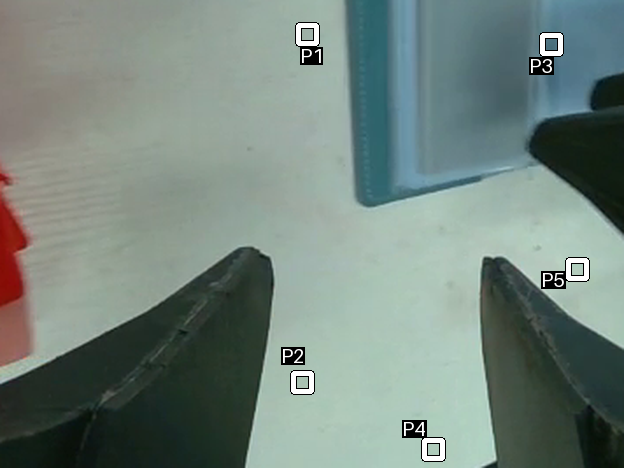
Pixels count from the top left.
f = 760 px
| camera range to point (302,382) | 313 mm. |
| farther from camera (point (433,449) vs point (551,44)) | Point (433,449). |
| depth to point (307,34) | 266 mm. |
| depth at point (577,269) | 369 mm. |
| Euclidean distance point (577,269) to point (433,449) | 112 mm. |
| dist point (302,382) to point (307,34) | 139 mm. |
